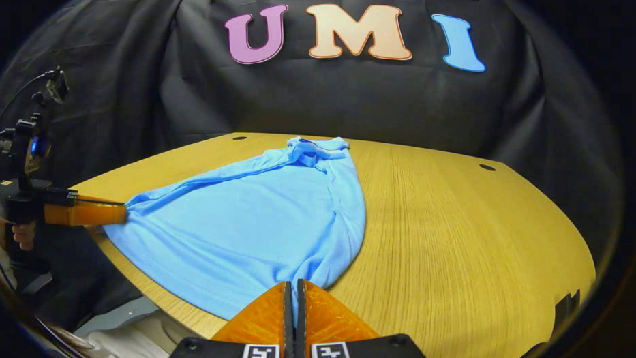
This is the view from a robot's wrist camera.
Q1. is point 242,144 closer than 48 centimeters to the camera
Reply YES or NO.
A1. NO

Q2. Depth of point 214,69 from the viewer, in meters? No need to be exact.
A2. 0.79 meters

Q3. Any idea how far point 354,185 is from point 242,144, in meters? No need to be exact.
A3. 0.45 meters

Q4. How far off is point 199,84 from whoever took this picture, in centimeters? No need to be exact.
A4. 84 centimeters

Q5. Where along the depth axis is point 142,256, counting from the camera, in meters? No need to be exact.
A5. 0.16 meters

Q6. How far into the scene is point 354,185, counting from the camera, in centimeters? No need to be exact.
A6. 35 centimeters

